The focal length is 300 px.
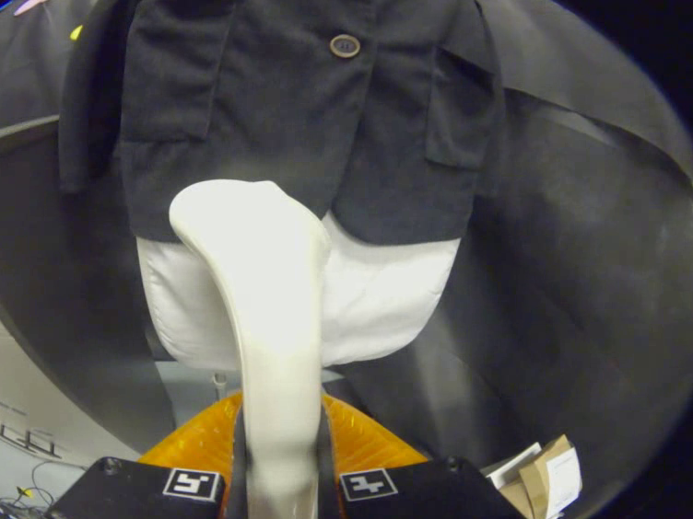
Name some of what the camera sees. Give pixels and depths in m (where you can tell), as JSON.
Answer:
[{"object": "dark buttoned jacket", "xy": [280, 88], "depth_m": 0.176}, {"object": "white garment steamer", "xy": [266, 309]}, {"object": "white dress form", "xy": [391, 299]}, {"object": "brown button", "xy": [345, 45]}]

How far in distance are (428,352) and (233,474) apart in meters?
0.861

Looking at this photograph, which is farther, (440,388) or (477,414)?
(440,388)

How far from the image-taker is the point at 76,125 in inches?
5.61

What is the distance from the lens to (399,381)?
0.916 m

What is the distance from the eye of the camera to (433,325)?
2.670ft

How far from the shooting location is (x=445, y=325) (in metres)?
0.775

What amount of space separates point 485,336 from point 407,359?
31.4 centimetres

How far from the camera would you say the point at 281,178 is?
21.2cm

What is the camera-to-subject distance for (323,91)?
18.7cm

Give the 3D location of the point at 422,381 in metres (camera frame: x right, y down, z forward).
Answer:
(0.256, 0.428, 0.840)

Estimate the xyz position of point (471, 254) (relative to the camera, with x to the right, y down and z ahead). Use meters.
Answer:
(0.303, -0.018, 0.670)

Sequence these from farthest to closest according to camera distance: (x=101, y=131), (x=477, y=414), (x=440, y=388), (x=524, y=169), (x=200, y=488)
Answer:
1. (x=440, y=388)
2. (x=477, y=414)
3. (x=524, y=169)
4. (x=101, y=131)
5. (x=200, y=488)

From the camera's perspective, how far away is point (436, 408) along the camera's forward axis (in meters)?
0.789

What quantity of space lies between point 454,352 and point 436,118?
0.708m

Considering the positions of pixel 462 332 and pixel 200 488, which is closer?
pixel 200 488

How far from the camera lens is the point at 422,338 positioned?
2.788 ft

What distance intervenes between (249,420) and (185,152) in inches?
7.70
